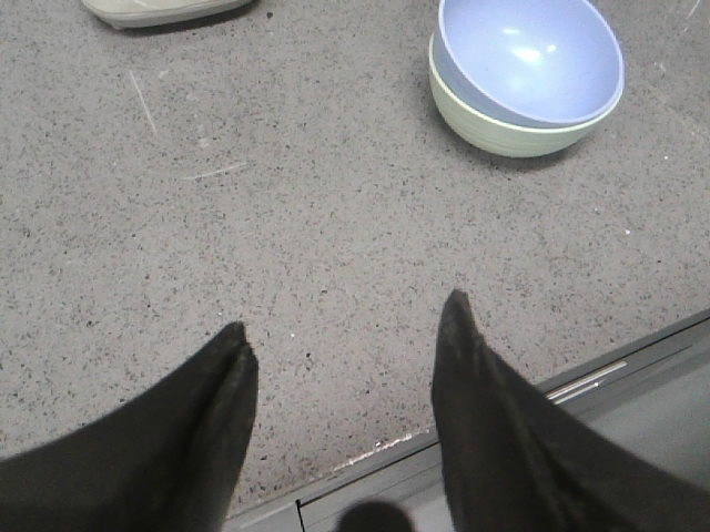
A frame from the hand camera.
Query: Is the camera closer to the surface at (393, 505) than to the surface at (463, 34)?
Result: Yes
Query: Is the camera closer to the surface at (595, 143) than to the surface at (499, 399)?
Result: No
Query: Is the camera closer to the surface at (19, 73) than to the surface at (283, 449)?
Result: No
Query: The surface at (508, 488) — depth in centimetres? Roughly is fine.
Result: 8 cm
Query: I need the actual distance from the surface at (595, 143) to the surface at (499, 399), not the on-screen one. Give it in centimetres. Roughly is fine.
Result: 37 cm
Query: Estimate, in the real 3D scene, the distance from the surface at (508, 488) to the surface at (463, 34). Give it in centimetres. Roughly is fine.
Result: 38 cm
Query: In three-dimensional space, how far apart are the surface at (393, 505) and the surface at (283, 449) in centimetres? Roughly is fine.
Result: 6 cm
